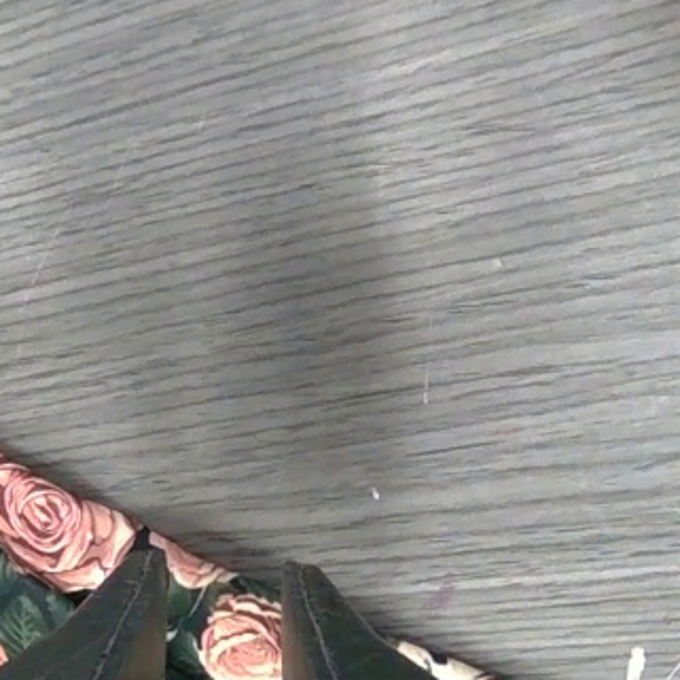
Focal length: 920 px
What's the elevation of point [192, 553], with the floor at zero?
0.000 m
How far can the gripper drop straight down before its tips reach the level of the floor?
0.020 m
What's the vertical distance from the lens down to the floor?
0.149 m
